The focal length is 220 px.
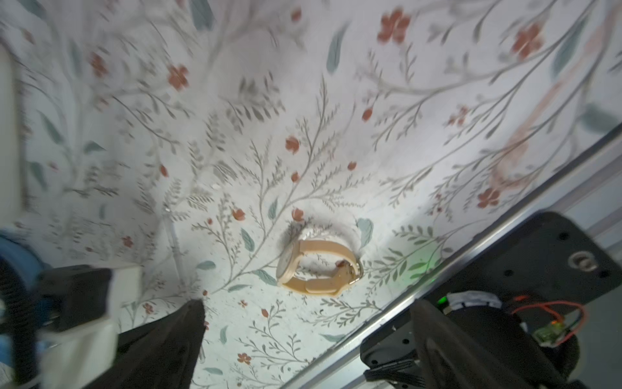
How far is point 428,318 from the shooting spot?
0.084m

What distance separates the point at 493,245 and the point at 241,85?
0.736 ft

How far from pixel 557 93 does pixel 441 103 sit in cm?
6.5

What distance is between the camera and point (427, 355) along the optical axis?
0.276ft

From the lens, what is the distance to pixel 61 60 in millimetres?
186

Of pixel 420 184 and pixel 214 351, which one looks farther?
pixel 214 351

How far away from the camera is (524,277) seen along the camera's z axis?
153mm

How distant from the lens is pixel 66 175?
8.85 inches

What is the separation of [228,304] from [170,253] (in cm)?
8.2

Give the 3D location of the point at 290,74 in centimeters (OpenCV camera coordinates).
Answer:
(-1.3, -7.8, 15.7)

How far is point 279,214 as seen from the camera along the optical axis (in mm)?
193

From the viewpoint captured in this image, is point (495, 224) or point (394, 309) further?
point (394, 309)

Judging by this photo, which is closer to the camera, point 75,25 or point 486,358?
point 486,358

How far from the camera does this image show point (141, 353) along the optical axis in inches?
2.51

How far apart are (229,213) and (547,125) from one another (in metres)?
0.244

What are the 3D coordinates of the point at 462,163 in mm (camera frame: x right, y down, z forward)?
(109, -17, 155)

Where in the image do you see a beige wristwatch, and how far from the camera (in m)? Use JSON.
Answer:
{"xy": [316, 266], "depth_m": 0.204}

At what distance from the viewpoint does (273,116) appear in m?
0.168
